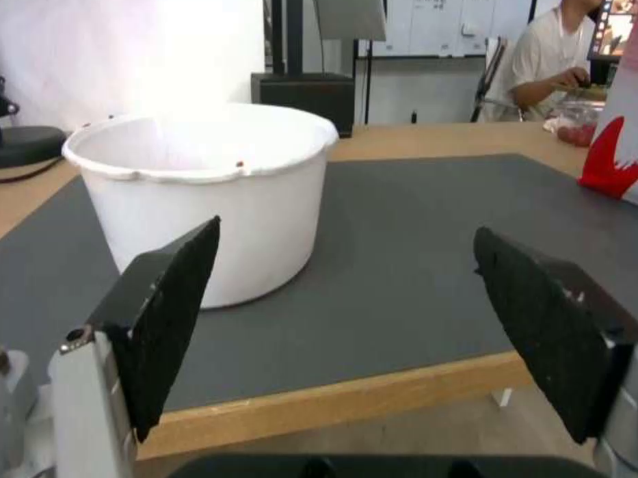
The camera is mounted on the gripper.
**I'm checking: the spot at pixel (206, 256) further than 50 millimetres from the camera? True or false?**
True

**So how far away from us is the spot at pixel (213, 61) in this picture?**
764 millimetres, roughly.

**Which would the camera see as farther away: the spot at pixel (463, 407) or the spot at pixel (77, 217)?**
It would be the spot at pixel (463, 407).

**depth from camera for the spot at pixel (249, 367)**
234 millimetres.

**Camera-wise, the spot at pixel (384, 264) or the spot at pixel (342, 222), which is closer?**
The spot at pixel (384, 264) is nearer.

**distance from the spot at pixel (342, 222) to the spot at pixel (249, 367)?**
~208 millimetres

